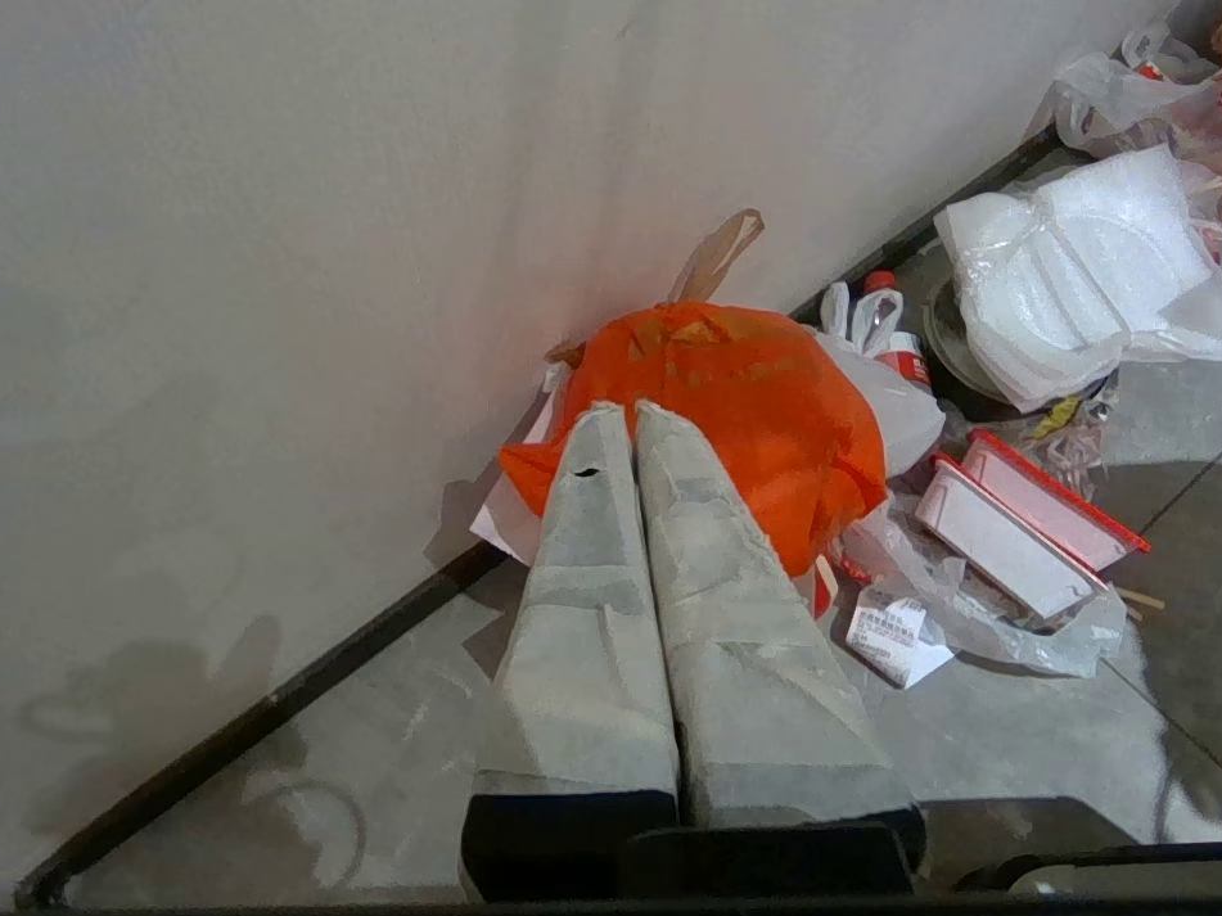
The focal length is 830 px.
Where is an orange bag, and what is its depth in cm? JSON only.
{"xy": [729, 364], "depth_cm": 52.9}
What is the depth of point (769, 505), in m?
0.48
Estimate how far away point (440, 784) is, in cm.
70.6
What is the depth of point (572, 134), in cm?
44.4
